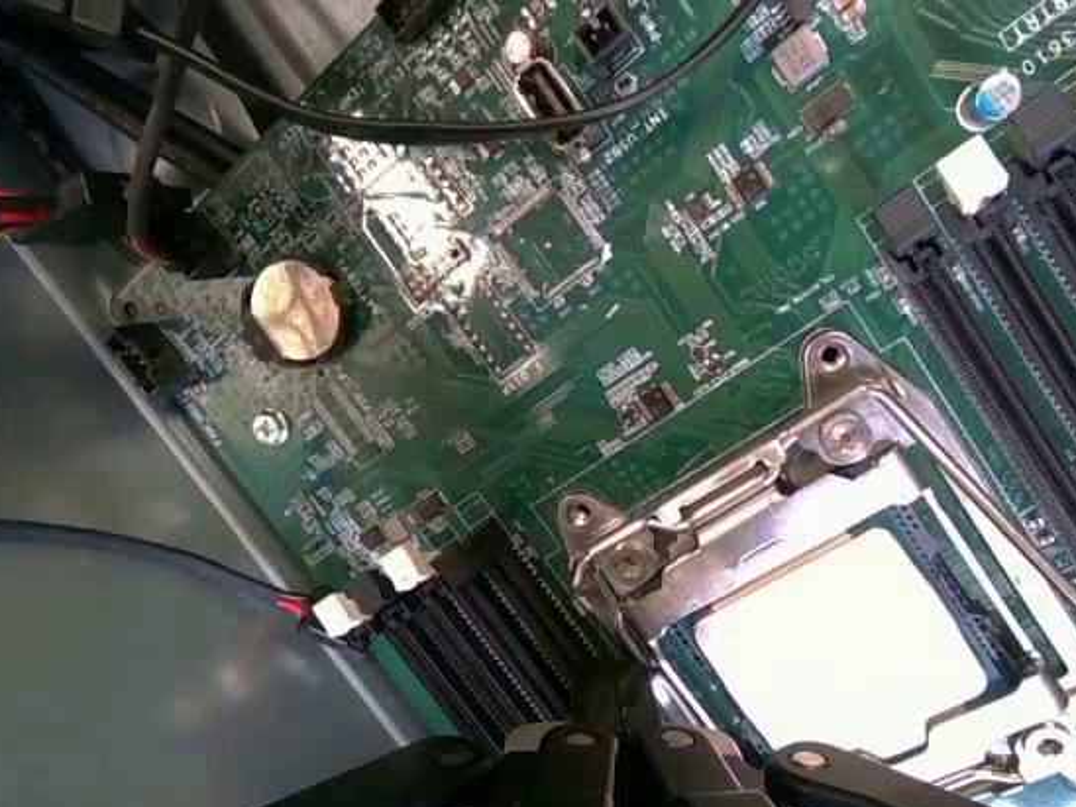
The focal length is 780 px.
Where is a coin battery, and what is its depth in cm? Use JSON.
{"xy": [297, 309], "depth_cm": 15.4}
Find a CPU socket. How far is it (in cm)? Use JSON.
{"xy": [866, 588], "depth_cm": 14.0}
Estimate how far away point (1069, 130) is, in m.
0.10
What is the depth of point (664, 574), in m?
0.15
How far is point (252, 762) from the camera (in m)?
0.14
